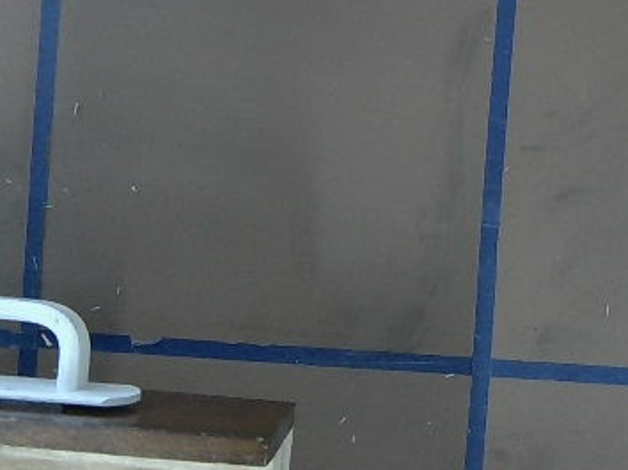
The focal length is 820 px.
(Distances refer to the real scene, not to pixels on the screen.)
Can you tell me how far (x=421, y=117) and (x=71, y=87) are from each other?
18.7 centimetres

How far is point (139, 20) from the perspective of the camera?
17.61 inches

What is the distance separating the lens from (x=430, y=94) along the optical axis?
435 millimetres

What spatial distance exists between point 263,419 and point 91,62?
9.39 inches

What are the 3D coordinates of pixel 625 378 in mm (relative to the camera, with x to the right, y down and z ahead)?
(168, 78, 434)

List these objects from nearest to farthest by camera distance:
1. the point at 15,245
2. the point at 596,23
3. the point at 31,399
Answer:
the point at 31,399 < the point at 596,23 < the point at 15,245

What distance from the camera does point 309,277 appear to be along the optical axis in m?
0.447

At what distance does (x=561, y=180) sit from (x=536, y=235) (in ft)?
0.106

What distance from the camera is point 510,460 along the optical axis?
1.453ft

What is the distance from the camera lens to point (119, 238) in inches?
17.93

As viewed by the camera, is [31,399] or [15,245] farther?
[15,245]

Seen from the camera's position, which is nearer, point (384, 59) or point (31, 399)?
point (31, 399)

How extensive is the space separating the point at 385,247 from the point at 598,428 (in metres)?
0.152

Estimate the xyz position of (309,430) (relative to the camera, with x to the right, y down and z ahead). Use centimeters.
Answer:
(-0.2, 10.6, 45.2)

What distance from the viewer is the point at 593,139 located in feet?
1.405

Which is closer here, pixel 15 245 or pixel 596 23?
pixel 596 23

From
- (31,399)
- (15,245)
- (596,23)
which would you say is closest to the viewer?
(31,399)

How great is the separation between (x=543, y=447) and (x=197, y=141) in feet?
0.819

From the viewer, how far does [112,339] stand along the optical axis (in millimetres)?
459

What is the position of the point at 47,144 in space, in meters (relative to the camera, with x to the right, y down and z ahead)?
(-0.142, -0.049, 0.456)

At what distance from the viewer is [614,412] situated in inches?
17.16

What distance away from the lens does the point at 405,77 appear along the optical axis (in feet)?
1.429

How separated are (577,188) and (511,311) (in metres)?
0.075
